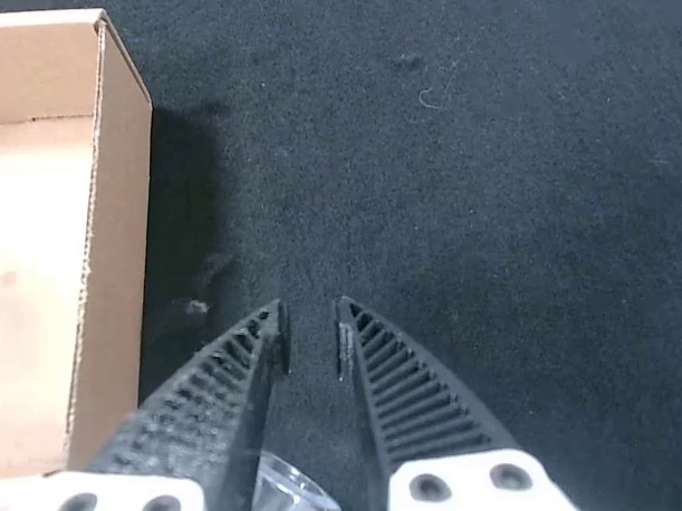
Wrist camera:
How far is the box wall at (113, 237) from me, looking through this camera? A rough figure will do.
16 cm.
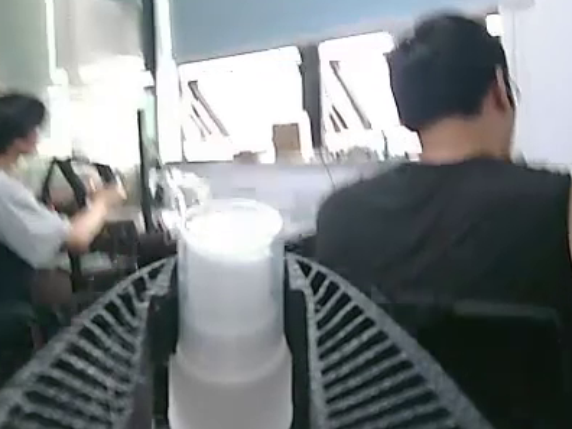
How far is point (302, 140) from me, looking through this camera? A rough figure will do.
288 cm.
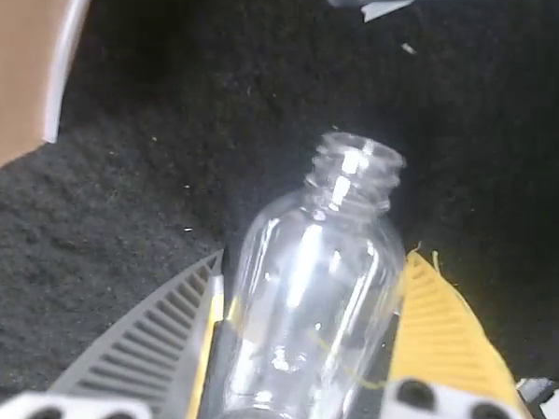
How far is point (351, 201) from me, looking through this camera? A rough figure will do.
11 cm.
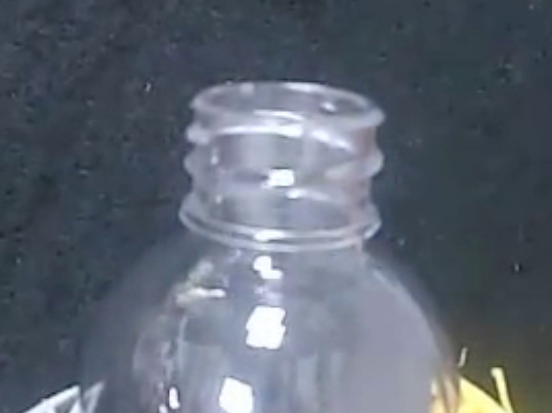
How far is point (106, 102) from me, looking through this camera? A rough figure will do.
20 cm.
